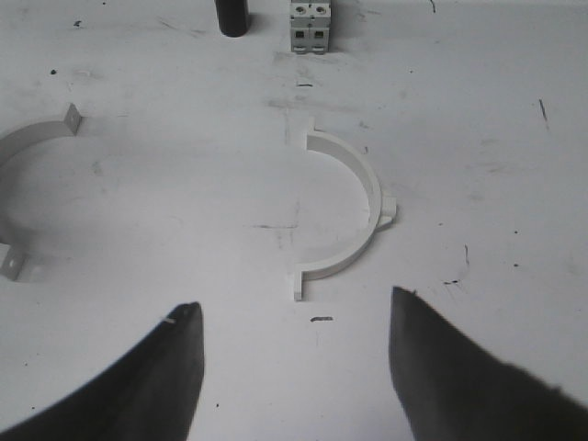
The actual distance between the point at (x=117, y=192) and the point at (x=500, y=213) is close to 30.4 centimeters.
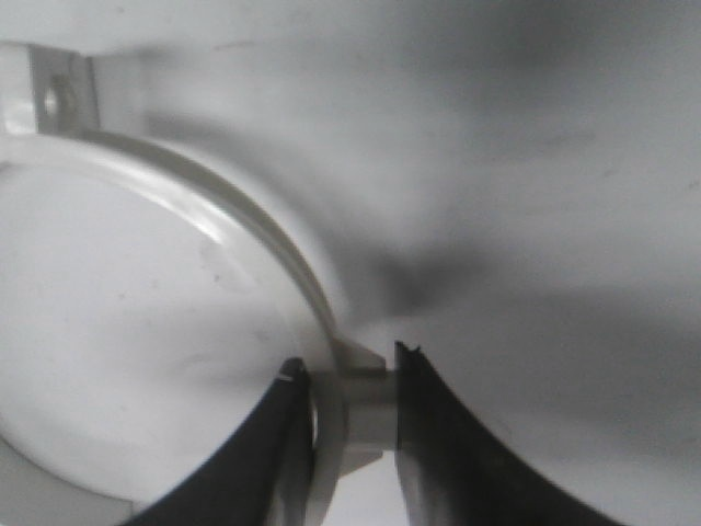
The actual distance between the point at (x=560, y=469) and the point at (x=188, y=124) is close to 13.9 centimeters.
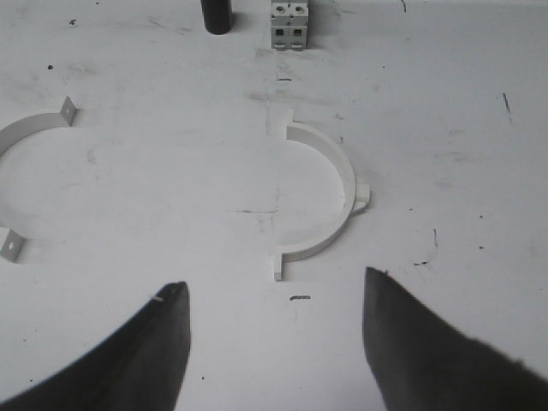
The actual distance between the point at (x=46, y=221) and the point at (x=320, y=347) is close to 24.0 centimeters.
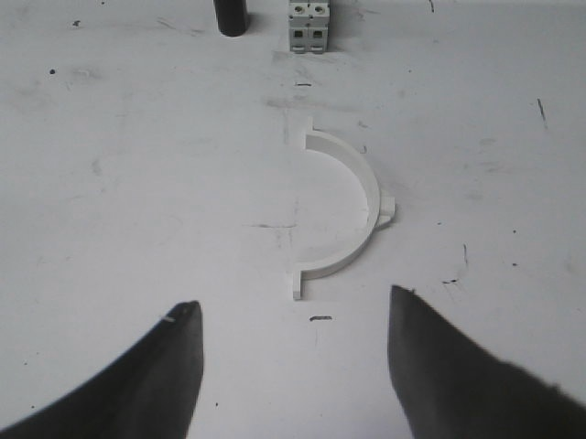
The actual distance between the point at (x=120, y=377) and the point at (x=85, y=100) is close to 38.5 centimeters.
